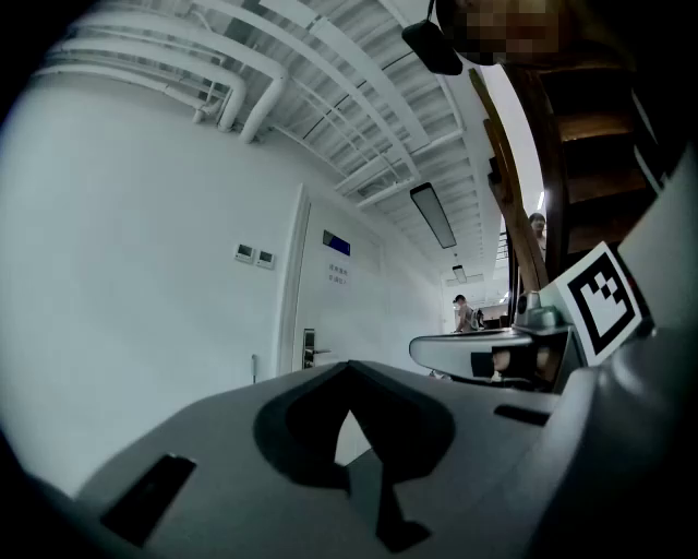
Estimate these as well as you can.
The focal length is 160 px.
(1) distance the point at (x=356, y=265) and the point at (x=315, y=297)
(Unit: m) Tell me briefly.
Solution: Around 0.53 metres, point to point.
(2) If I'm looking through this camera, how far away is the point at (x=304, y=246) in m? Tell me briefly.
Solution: Approximately 1.05 metres.
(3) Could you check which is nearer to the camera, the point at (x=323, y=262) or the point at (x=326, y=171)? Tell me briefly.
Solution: The point at (x=323, y=262) is in front.
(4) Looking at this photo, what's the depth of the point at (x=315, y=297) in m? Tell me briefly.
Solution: It's about 1.05 metres away.
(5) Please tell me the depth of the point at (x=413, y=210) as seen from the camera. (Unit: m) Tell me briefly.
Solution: It's 2.05 metres away.
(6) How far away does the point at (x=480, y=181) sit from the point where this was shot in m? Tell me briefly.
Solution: The depth is 1.38 metres.
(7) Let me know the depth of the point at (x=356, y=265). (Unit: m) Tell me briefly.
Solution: I'd say 1.44 metres.
